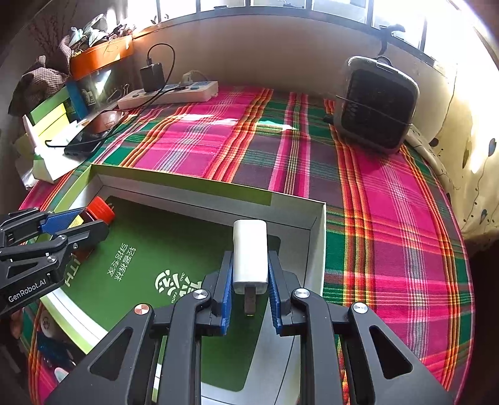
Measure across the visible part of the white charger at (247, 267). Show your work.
True size ≈ 1.9 cm
Edges: (233, 267), (267, 267)
Apparent size = 267 - 233 = 34 px
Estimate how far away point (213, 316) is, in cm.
7.1
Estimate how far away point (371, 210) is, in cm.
16.7
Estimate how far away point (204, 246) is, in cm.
14.3
